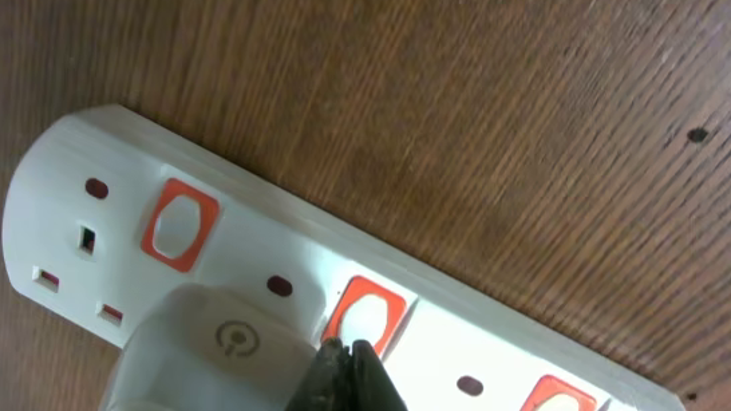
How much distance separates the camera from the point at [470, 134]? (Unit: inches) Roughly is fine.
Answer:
5 inches
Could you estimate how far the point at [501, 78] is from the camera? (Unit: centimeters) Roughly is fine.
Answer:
11 centimeters
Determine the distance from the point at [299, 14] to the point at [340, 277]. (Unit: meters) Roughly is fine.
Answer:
0.07 meters
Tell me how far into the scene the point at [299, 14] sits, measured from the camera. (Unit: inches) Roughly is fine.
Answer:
4 inches
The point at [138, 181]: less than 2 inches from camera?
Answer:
No
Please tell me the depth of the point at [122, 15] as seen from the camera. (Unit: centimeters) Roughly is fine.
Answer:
12 centimeters
